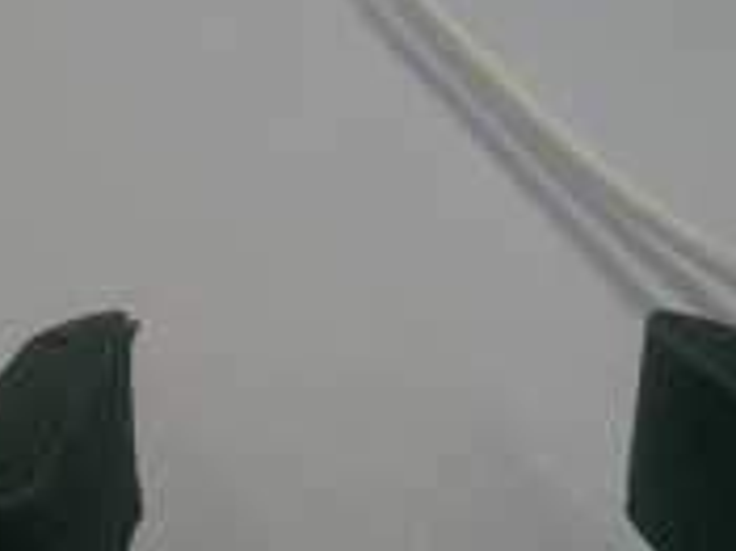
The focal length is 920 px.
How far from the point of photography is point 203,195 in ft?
0.742

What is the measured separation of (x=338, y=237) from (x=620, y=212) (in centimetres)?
7.2

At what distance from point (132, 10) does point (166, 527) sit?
19.2 centimetres

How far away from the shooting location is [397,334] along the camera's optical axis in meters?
0.199

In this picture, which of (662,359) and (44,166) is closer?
(662,359)

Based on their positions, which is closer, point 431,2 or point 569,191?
point 569,191

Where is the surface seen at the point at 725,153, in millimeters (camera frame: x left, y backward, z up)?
(-98, -264, 33)

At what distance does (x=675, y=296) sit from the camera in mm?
216

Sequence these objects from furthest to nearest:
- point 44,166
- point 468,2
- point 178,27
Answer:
point 468,2 > point 178,27 > point 44,166

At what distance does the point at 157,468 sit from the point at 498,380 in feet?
0.236

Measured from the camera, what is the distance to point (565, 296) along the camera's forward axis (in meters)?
0.213

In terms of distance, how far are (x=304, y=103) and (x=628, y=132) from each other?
9.2 centimetres

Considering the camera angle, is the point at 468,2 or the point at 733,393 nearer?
the point at 733,393

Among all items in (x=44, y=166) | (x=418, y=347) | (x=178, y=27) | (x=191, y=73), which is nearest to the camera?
(x=418, y=347)

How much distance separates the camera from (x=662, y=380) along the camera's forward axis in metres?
0.102

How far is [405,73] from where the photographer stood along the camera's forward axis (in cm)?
27.8

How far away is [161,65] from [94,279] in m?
0.094

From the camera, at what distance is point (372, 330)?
198mm

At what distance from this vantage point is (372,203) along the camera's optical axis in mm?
230

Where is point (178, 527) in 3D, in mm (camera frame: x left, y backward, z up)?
(34, -157, -45)

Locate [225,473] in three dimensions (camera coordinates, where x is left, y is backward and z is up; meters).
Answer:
(0.027, -0.167, -0.037)

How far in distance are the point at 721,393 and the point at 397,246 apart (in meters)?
0.133

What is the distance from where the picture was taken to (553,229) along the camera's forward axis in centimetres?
23.0
